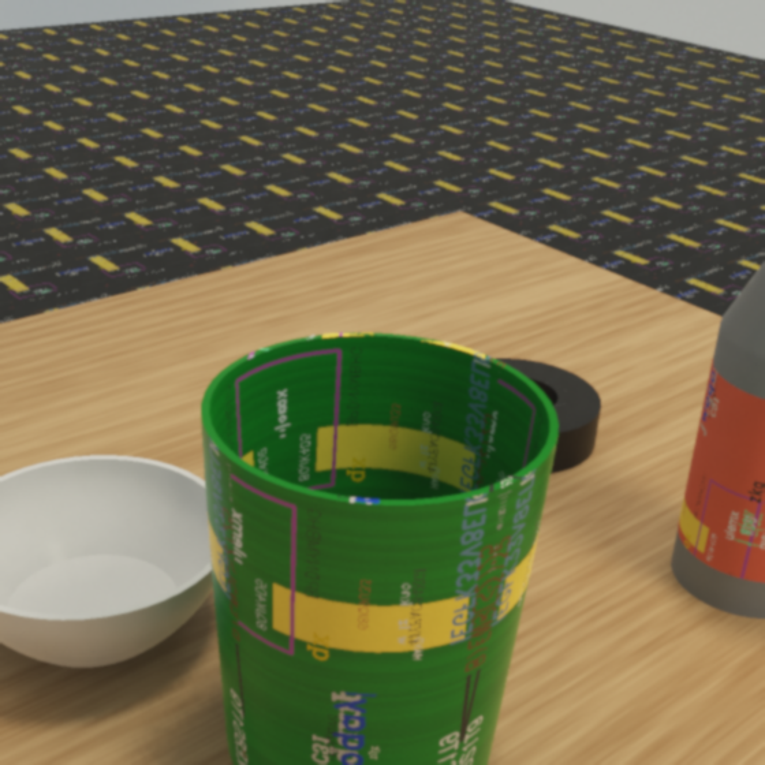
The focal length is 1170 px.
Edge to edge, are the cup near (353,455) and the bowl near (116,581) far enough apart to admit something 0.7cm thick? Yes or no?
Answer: yes
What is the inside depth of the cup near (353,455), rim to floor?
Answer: about 9.8cm
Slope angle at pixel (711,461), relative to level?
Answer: about 90 degrees
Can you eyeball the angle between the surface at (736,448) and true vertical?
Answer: about 0 degrees
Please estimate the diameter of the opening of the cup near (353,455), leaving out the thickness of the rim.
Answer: about 8.4cm
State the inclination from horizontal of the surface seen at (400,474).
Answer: about 87 degrees
